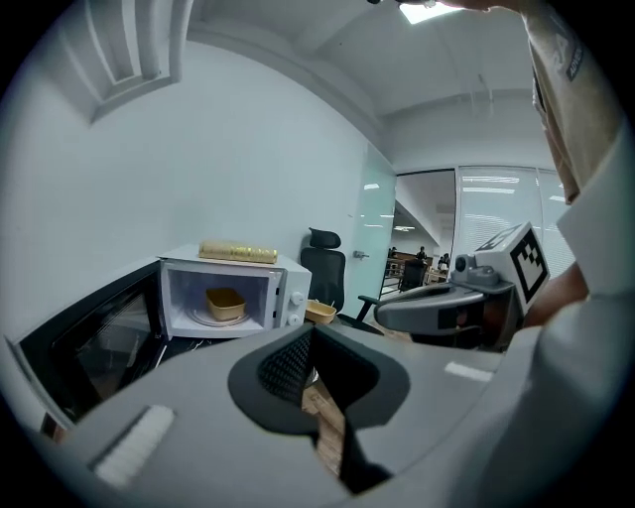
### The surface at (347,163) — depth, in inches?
57.9 inches

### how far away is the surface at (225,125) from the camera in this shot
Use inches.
28.2 inches

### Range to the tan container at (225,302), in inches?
20.1 inches

